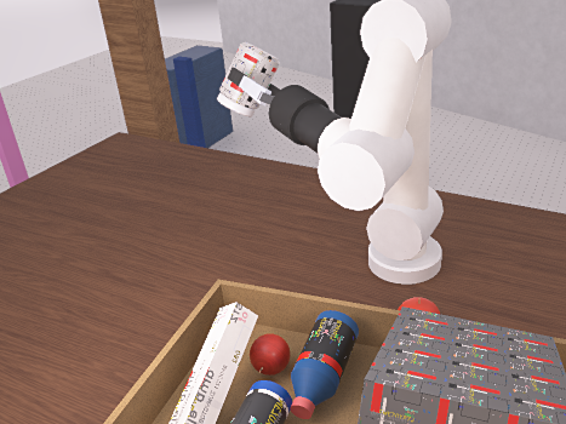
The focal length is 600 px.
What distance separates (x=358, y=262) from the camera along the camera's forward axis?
3.671ft

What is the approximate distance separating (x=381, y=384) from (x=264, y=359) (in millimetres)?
312

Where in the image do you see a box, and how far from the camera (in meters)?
[209,383], 0.779 meters

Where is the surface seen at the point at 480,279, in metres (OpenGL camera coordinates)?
(0.355, -0.121, -1.041)

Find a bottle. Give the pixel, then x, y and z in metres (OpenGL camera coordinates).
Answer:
[322,361], at (0.055, -0.203, -0.809)

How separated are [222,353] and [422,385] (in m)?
0.316

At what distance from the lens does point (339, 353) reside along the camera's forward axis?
829mm

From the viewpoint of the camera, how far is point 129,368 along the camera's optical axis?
0.933 meters

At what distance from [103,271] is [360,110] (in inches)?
23.83

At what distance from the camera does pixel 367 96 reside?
844 millimetres

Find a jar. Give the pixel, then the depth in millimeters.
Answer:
(255, 70), 1058 millimeters

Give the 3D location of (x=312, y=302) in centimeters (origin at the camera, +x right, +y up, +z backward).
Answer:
(4.6, -13.9, -91.9)

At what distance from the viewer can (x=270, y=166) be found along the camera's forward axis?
4.937ft

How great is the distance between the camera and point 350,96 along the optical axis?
2.621m

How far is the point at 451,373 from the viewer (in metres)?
0.609

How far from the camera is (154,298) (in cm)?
107.8
